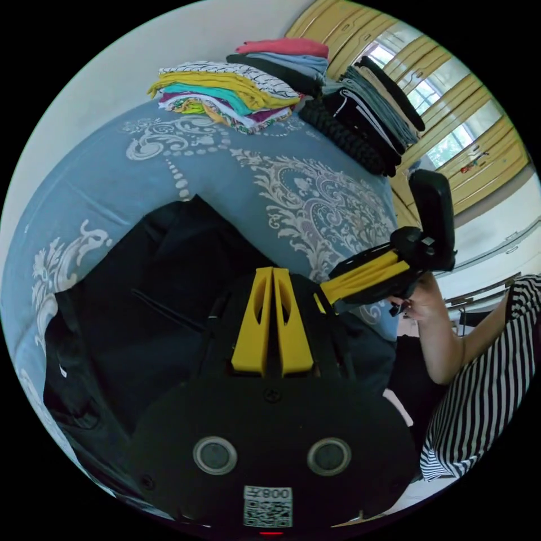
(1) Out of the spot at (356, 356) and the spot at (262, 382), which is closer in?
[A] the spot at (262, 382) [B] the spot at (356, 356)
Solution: A
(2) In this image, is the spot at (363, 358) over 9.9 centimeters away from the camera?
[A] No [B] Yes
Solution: B
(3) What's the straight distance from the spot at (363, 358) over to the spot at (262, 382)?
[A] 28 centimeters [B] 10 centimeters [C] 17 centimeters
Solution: A
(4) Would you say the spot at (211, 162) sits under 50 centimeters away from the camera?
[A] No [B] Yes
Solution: B
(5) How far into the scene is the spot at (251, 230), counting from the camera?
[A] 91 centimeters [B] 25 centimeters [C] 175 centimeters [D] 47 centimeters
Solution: B
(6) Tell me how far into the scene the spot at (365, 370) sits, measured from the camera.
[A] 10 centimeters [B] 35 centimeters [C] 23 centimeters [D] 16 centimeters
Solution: C
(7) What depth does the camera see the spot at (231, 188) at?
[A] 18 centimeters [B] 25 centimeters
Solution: B
